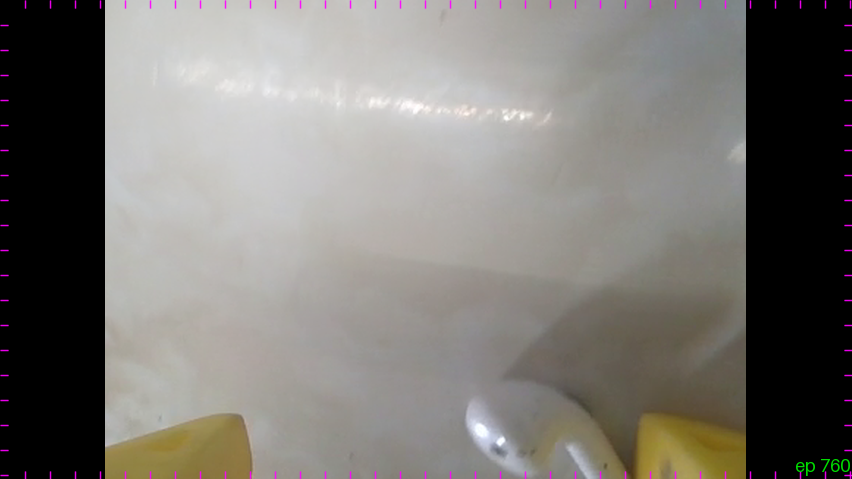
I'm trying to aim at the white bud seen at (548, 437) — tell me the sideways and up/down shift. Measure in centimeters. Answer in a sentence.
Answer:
In its own frame, the gripper should go toward the white bud seen at (548, 437) by 1.7 cm right and 0.1 cm up.
